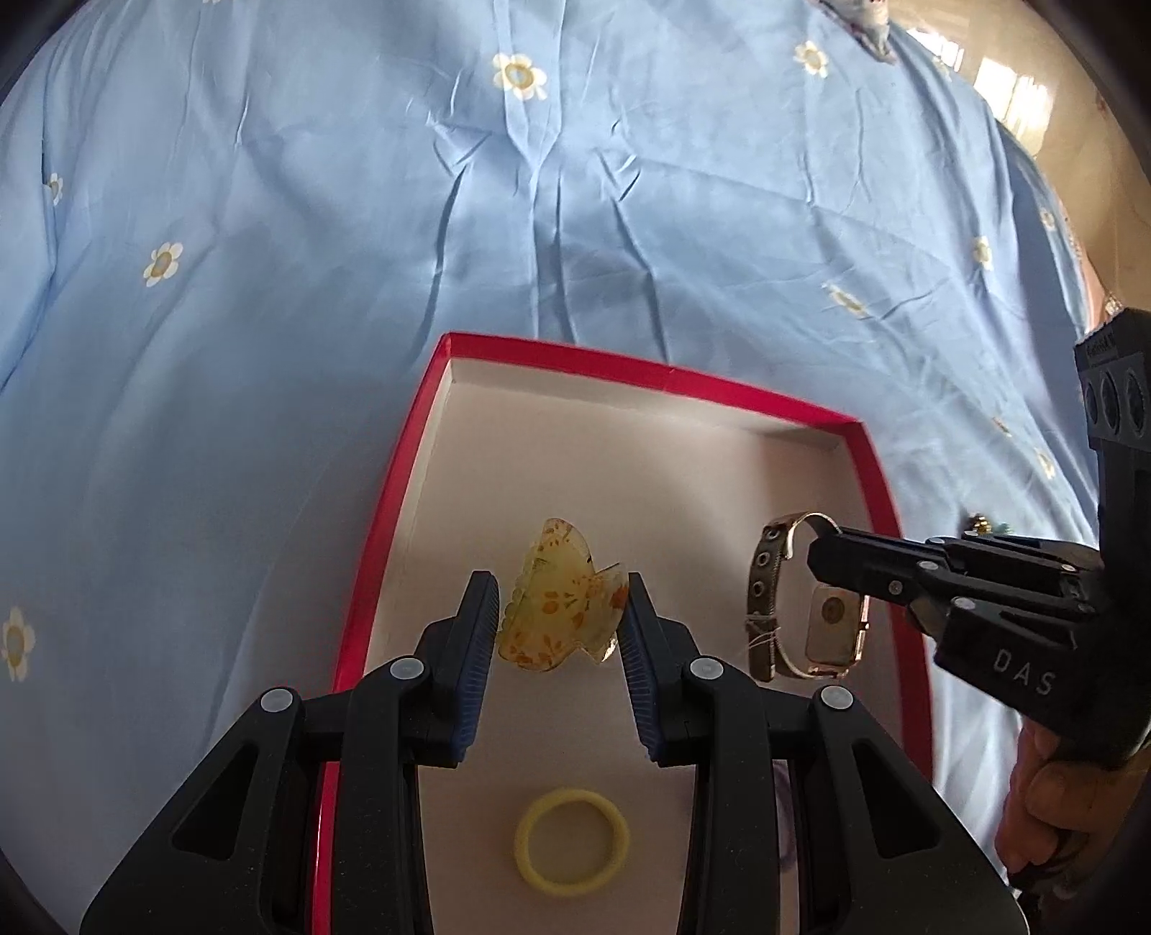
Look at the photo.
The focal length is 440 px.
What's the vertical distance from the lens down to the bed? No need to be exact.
~6 inches
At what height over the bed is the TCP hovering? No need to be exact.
~1 inch
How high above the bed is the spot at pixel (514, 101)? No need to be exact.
~3 inches
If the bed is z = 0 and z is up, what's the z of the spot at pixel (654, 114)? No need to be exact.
~3 inches
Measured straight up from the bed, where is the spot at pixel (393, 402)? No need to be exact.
~0 inches
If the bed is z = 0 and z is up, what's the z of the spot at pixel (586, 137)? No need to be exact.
~2 inches
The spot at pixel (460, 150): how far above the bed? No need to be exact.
~2 inches
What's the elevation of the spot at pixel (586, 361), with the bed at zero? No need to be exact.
~1 inch
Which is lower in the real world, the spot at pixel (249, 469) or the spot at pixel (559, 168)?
the spot at pixel (249, 469)
